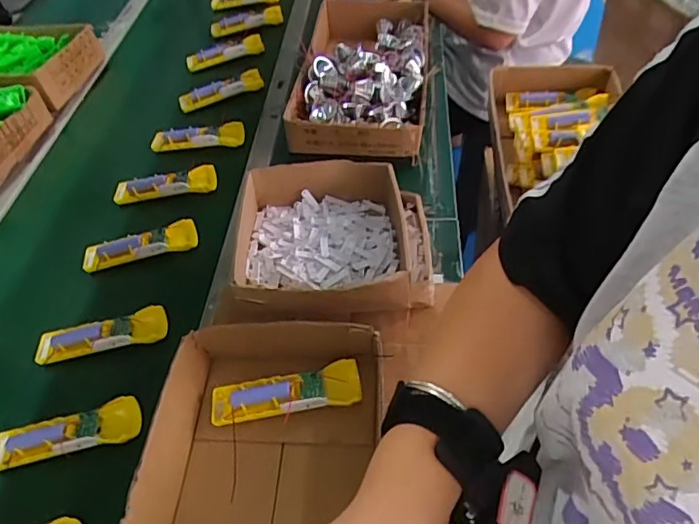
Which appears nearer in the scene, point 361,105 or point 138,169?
point 361,105

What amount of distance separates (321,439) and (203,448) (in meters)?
0.129

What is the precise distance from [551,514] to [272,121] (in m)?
0.832

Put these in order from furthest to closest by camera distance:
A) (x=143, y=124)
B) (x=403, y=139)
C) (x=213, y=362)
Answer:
(x=143, y=124), (x=403, y=139), (x=213, y=362)

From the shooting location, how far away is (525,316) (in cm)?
32.9

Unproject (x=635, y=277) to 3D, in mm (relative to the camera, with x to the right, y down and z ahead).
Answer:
(135, 7, 252)

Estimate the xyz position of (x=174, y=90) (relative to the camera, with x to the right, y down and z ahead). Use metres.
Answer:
(-0.357, -0.350, 1.093)

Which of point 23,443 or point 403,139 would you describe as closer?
point 23,443

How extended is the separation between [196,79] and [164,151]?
296mm

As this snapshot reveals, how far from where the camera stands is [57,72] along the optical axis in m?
1.068

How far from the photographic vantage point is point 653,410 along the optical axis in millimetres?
199

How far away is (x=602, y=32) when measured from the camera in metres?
1.742

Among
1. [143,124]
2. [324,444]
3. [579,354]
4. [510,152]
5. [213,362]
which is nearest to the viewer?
[579,354]

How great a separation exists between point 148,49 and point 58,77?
198 millimetres

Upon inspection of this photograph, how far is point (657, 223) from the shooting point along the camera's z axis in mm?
229

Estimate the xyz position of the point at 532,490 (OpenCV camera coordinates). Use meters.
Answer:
(0.106, 0.132, 0.310)

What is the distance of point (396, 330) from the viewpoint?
26.30 inches

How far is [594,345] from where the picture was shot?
23.9cm

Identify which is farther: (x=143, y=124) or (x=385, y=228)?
(x=143, y=124)

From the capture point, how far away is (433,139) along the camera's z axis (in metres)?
0.941

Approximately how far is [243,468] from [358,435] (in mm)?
128

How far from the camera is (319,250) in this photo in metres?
0.663

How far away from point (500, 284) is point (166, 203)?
702 millimetres
